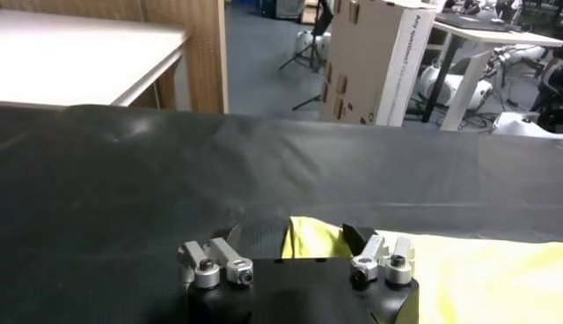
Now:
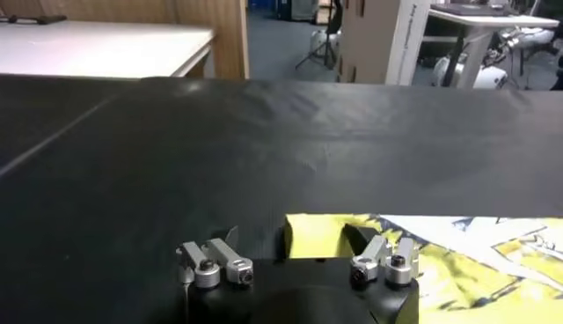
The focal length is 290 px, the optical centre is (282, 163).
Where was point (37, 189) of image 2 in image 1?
out of view
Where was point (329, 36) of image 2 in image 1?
[315, 38]
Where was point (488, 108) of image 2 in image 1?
[548, 174]
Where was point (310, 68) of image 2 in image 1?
[295, 70]
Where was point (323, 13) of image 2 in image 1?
[309, 13]
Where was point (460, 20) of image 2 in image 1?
[462, 34]
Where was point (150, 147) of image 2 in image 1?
[34, 268]
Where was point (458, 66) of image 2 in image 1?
[448, 77]
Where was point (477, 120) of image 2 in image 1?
[542, 197]
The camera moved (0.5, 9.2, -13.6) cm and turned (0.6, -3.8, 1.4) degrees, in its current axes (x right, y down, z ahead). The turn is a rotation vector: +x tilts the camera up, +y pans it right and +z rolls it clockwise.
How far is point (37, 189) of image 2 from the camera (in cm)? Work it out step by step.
Same point in image 1: out of view, so can't triangulate
Depth by eye ≈ 26.5 cm
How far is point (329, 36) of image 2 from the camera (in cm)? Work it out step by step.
Same point in image 1: (315, 38)
Lens distortion: small
With the camera's turn undone = (315, 38) rotated by (-0.6, 3.8, -1.4) degrees = (331, 39)
Shift in y = 39 − 36 = 3 px, too small to triangulate
Depth by eye ≈ 338.6 cm
